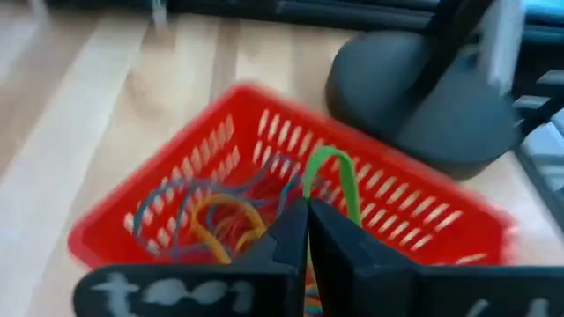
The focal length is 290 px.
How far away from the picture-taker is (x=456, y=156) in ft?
0.63

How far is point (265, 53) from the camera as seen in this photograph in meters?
0.28

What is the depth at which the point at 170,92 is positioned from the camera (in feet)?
0.76

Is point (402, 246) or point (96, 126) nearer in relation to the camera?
point (402, 246)

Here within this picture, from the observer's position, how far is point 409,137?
0.19 m

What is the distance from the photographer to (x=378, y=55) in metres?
0.25

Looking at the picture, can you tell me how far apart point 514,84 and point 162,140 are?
434 mm

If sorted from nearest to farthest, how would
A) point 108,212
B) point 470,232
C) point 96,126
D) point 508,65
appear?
1. point 108,212
2. point 470,232
3. point 96,126
4. point 508,65

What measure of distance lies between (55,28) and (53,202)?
191 millimetres

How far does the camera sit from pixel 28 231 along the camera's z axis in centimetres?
15.4

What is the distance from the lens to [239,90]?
0.16m

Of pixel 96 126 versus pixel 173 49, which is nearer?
pixel 96 126

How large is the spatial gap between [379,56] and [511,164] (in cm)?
14.1

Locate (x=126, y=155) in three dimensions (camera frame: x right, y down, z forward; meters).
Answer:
(-0.106, -0.004, 0.190)

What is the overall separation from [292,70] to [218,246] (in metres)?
0.18

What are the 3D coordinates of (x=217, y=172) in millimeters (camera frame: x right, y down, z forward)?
(-39, 6, 165)

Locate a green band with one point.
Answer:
(329,180)

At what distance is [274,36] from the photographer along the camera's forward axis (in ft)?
0.98

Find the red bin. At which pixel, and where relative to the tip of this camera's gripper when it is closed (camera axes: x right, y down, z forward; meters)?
(159, 219), offset (-0.068, 0.008, 0.023)
